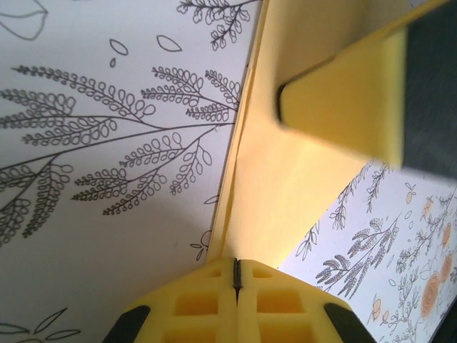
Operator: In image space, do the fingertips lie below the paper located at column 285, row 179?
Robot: Yes.
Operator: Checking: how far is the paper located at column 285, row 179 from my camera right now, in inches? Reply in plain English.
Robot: Measured from the camera, the paper located at column 285, row 179 is 4.2 in away.
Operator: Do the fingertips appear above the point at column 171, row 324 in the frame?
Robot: Yes.
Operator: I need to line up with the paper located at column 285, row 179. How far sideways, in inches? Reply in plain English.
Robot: Taken left-right from the claw, the paper located at column 285, row 179 is located 0.8 in to the right.
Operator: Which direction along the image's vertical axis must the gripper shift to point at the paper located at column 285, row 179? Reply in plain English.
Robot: For the jaws to point directly at the paper located at column 285, row 179, the camera frame direction is up.
